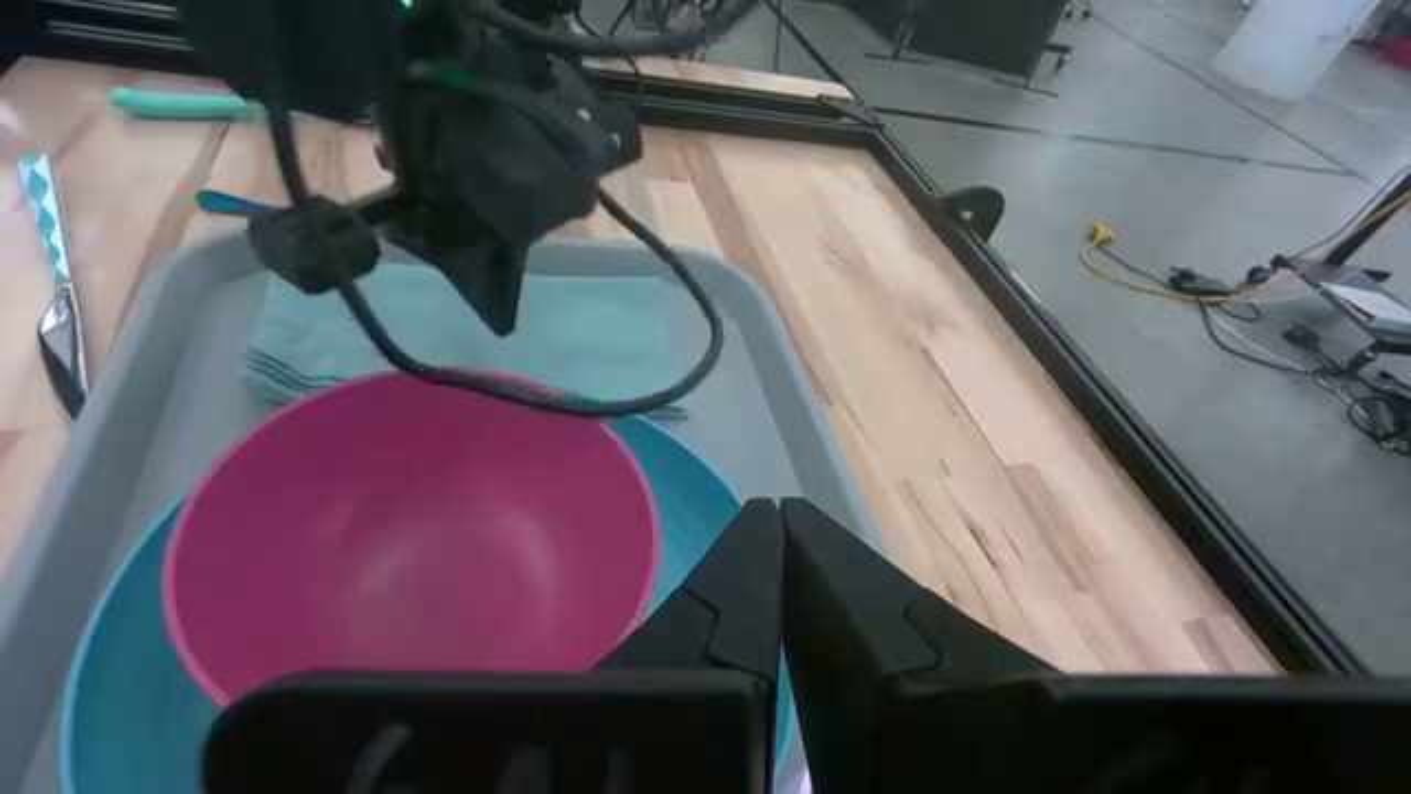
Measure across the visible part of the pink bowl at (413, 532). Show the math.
True size ~ 15.8 cm
Opposite edges: (167, 551), (652, 505)
Apparent size = sqrt((652 - 167)**2 + (551 - 505)**2) = 487 px
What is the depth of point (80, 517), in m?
0.283
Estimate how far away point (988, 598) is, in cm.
38.1
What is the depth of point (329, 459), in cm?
27.3
